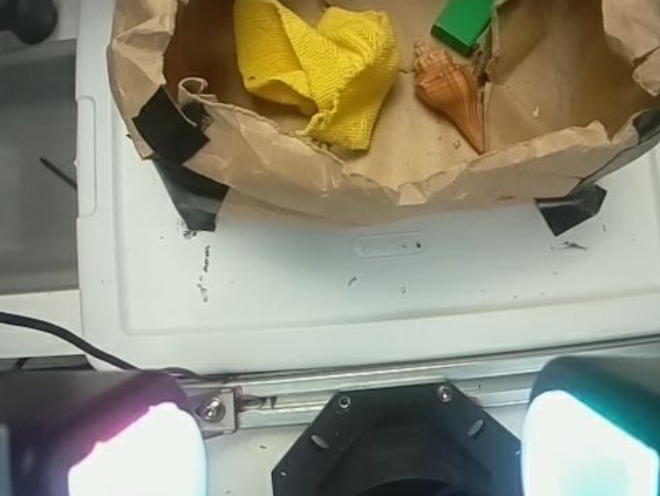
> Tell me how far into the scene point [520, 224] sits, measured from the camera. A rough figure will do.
280 mm
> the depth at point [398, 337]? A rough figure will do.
279 mm
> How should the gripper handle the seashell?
It should grasp the shell gently around its wider body, avoiding pressure on the narrow tip.
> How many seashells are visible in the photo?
There is one seashell visible.
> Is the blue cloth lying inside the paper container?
The cloth is yellow, not blue.
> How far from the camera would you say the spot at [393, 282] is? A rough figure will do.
282 mm
